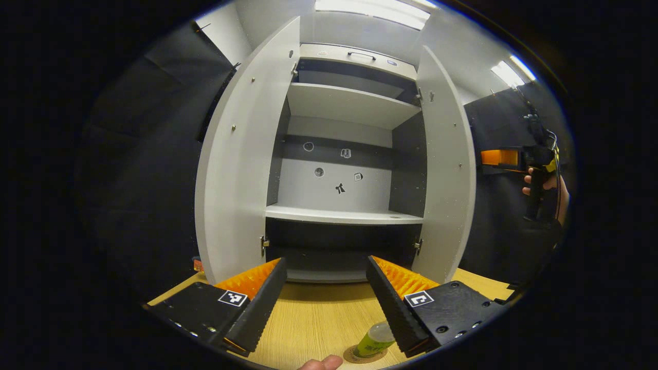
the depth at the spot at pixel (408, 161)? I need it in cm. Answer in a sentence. The distance from the camera to the spot at pixel (408, 161) is 55.4 cm.
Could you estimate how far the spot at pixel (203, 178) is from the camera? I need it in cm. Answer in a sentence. Looking through the camera, the spot at pixel (203, 178) is about 13.1 cm away.
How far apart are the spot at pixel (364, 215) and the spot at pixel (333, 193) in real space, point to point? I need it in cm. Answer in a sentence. Going straight from the spot at pixel (364, 215) to the spot at pixel (333, 193) covers 20.1 cm.
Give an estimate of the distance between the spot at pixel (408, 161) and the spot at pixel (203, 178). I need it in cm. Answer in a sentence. Measured in 3D, the distance from the spot at pixel (408, 161) to the spot at pixel (203, 178) is 60.8 cm.
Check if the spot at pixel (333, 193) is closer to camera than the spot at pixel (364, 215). no
